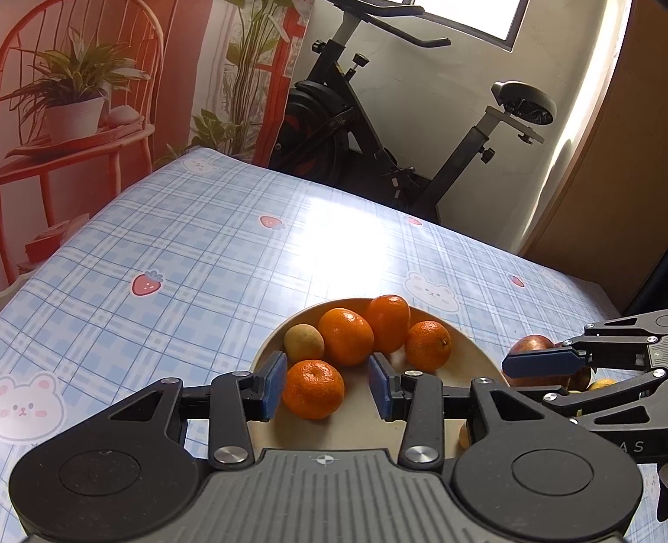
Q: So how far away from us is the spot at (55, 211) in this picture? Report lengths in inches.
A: 21.2 in
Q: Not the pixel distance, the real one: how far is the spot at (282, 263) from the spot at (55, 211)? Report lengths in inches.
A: 25.9 in
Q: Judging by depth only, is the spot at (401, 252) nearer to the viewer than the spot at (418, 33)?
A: Yes
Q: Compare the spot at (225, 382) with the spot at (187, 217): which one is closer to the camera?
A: The spot at (225, 382)
